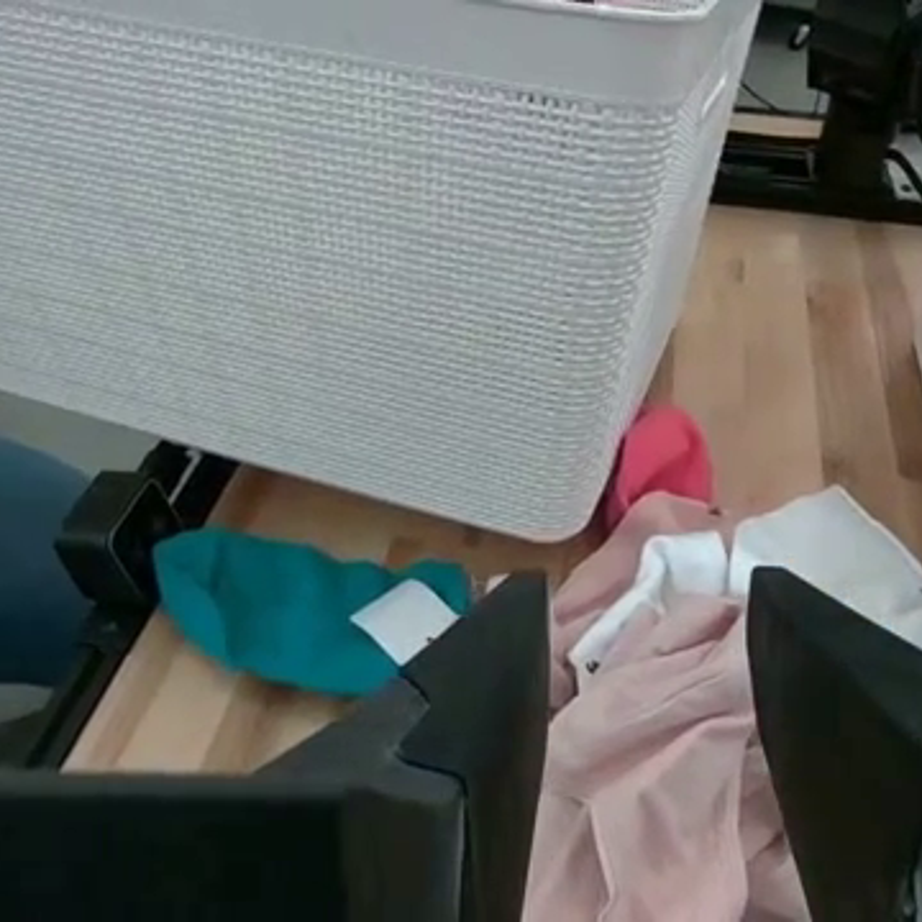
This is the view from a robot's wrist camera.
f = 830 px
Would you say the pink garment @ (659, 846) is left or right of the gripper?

Right

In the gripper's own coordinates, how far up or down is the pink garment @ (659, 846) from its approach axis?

Down by 0.154 m

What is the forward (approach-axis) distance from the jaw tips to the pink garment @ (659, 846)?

0.112 m

